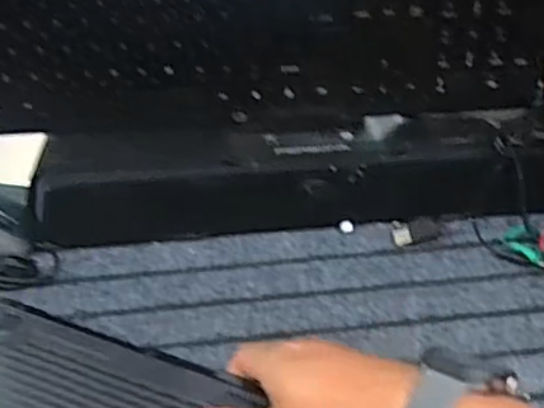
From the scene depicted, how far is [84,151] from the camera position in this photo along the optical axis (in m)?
0.549

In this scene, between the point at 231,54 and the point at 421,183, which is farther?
the point at 421,183

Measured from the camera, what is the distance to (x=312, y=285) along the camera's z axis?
55.1 centimetres

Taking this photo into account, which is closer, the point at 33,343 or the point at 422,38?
the point at 33,343

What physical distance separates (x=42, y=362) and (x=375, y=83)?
0.971 feet

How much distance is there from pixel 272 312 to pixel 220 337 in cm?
4.3

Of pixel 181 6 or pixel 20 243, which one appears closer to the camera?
pixel 181 6

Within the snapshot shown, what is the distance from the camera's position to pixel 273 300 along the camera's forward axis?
1.774 feet

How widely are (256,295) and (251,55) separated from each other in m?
0.175

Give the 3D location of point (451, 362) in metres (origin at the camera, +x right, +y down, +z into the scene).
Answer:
(0.083, 0.073, 0.341)

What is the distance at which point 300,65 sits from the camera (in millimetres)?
518

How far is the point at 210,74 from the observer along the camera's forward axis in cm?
52.2

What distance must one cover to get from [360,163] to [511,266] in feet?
0.465

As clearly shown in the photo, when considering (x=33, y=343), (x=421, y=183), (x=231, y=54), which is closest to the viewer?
(x=33, y=343)

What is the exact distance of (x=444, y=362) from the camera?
1.122 ft

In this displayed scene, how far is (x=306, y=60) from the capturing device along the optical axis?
0.517 metres

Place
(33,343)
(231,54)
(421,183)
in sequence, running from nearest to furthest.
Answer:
(33,343), (231,54), (421,183)

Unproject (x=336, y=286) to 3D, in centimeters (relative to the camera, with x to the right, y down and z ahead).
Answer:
(4.8, 6.2, 55.1)

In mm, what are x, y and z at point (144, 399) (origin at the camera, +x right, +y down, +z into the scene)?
(-75, 115, 431)

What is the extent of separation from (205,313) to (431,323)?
0.163 meters

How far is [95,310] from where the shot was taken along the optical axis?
0.533 m

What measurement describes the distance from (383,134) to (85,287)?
255 mm

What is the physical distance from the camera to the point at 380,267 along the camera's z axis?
566 mm
